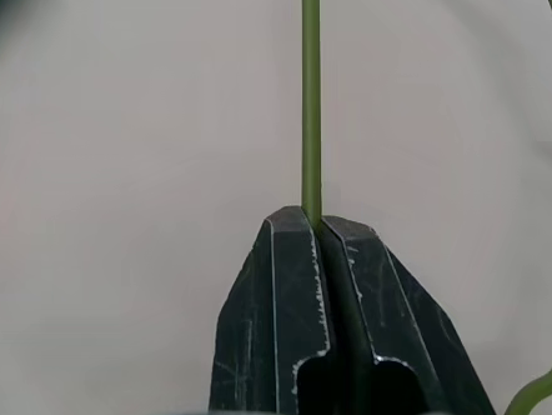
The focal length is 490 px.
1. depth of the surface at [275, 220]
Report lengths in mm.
about 83 mm
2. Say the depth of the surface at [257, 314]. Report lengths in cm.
about 6.6 cm
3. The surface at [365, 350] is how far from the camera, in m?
about 0.061 m
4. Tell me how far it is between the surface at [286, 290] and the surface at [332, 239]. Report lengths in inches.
about 0.6 in
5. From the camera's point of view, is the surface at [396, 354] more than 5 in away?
no
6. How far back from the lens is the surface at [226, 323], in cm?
about 6.8 cm
